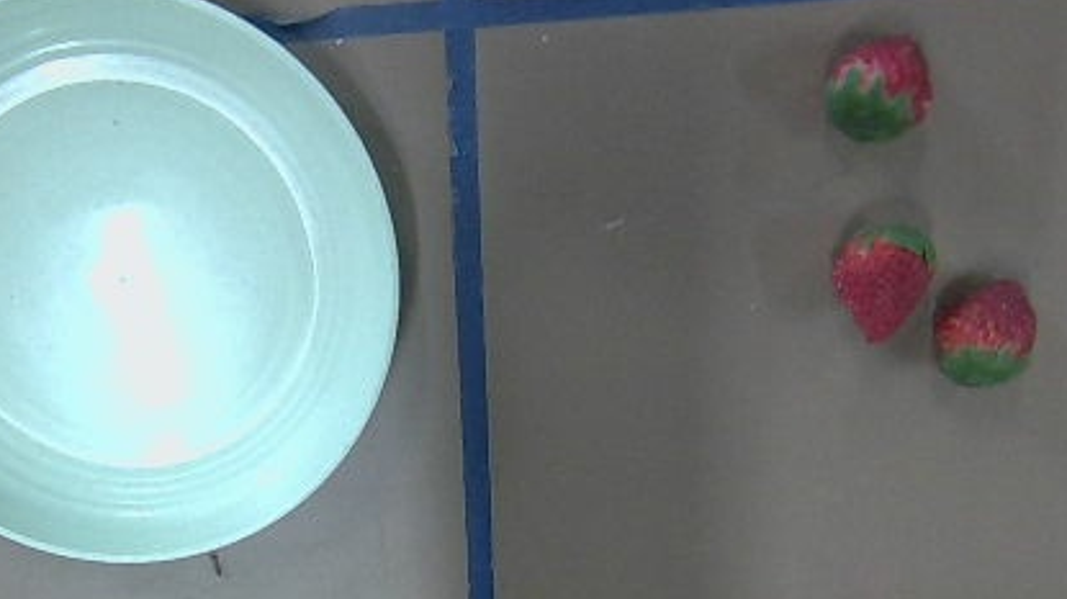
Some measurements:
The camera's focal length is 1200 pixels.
Comparing the plate at [109, 242] with the small red strawberry at [885, 263], is it an error to call the plate at [109, 242] the smaller one?
Yes.

Assuming x increases rightward, does the plate at [109, 242] have a smaller x-coordinate than the image's centre pixel?
Yes.

